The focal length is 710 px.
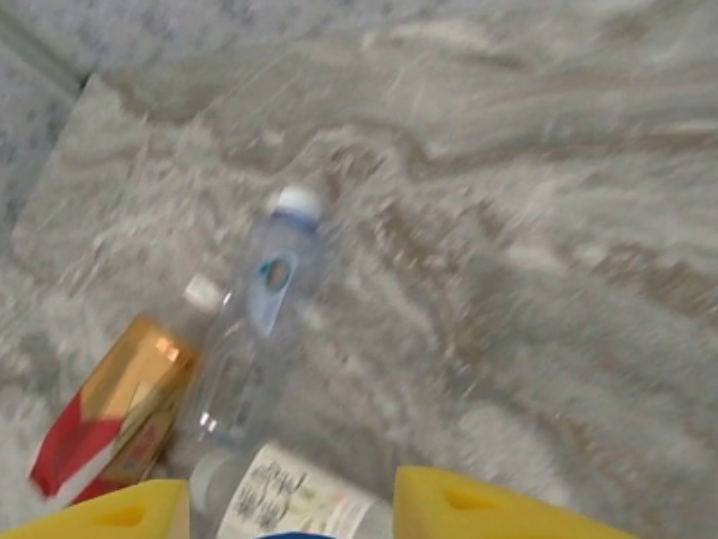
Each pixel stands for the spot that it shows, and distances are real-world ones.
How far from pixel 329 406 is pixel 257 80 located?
32.9 cm

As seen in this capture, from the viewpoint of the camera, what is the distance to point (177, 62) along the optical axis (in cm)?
72.1

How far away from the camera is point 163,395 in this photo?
46.5cm

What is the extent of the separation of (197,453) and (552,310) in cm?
25.5

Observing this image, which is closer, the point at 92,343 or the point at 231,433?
the point at 231,433

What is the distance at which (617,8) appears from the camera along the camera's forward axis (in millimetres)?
476

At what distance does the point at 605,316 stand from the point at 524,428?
74 mm

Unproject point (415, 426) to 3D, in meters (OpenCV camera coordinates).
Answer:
(0.032, 0.090, 0.416)

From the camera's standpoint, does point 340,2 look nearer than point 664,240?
No

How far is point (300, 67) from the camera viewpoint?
0.614 metres

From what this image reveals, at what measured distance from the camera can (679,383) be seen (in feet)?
1.186

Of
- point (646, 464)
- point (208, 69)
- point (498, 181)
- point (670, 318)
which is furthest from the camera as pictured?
point (208, 69)

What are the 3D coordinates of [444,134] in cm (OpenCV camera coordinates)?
(5.9, -9.5, 50.1)

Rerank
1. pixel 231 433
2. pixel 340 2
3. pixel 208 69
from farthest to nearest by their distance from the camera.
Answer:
pixel 208 69 > pixel 340 2 > pixel 231 433

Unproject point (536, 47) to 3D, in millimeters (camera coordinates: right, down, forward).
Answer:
(121, -153, 494)

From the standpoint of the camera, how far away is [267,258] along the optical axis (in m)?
0.508

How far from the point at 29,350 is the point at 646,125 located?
54.1cm

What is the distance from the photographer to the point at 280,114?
59.9cm

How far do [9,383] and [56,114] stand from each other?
0.380 m

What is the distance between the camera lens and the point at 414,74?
0.541 metres

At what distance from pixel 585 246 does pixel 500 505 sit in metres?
0.353

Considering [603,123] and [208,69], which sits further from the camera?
[208,69]

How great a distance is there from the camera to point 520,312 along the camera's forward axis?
16.39 inches
